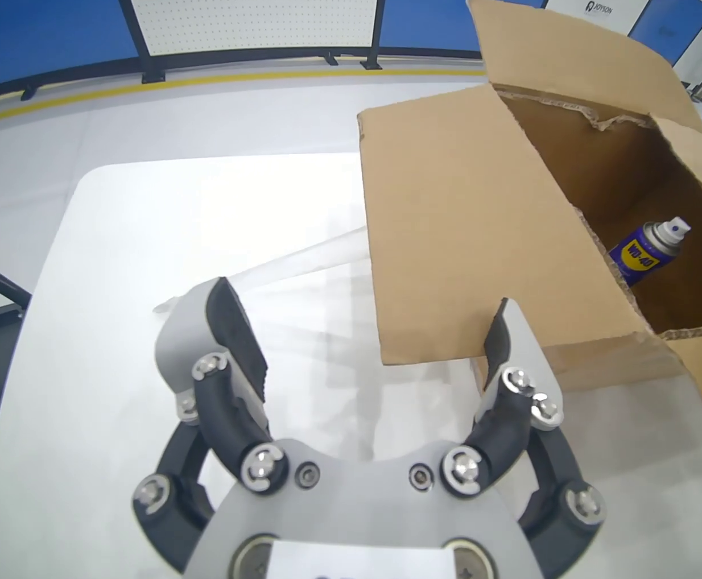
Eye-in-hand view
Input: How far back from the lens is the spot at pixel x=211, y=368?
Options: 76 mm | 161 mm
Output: 76 mm
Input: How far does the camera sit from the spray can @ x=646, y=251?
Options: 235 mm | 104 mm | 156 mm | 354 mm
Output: 235 mm
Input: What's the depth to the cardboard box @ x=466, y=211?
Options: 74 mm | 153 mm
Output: 153 mm
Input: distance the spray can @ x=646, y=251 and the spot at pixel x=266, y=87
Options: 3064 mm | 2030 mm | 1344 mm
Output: 2030 mm
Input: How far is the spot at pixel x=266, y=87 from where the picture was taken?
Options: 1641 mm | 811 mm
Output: 1641 mm
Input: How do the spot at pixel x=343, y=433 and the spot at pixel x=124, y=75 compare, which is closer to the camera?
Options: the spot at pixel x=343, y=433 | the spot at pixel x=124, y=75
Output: the spot at pixel x=343, y=433
